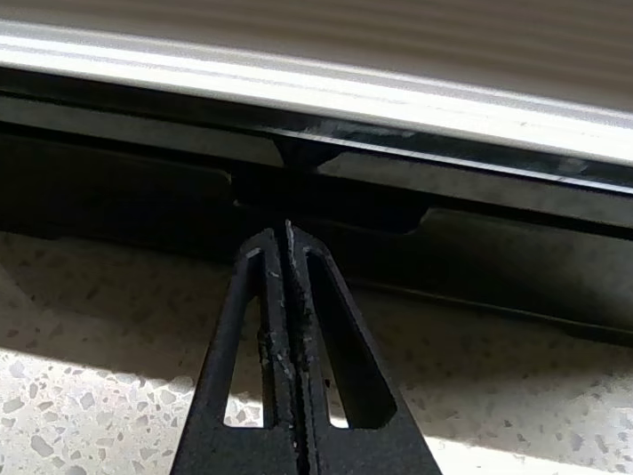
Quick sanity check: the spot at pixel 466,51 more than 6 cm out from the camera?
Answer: yep
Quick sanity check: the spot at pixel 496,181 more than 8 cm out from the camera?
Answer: yep
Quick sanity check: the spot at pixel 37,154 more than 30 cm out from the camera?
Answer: nope
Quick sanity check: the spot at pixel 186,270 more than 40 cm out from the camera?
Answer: nope
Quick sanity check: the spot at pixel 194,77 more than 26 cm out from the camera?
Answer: nope
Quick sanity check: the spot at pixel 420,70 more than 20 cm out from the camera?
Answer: nope
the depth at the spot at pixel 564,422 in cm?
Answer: 16.5 cm
